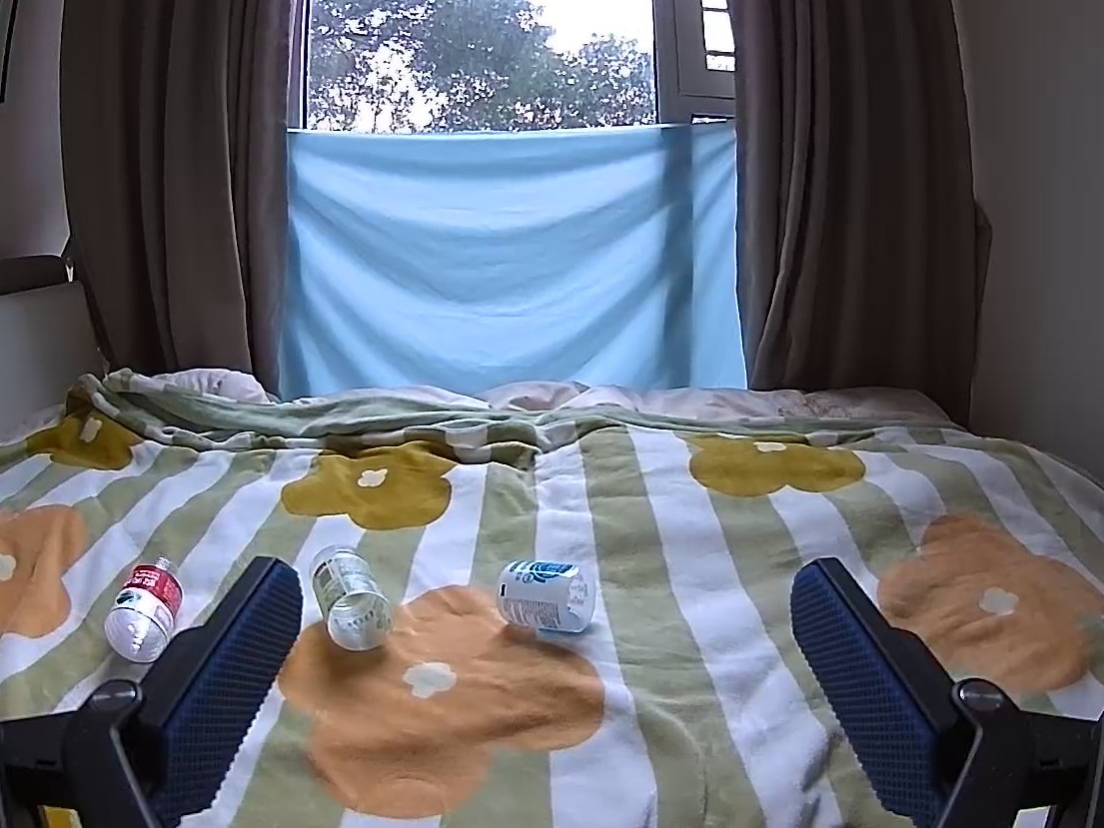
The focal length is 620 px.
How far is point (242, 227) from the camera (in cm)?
117.7
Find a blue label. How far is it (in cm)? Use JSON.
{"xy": [546, 594], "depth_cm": 51.9}
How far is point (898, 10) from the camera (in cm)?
101.0
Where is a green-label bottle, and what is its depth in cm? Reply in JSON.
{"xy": [352, 597], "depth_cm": 50.2}
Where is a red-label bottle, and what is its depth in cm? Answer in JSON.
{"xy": [142, 605], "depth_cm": 46.1}
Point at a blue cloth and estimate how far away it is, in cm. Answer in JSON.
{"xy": [512, 258], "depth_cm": 135.9}
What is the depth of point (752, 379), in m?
1.287
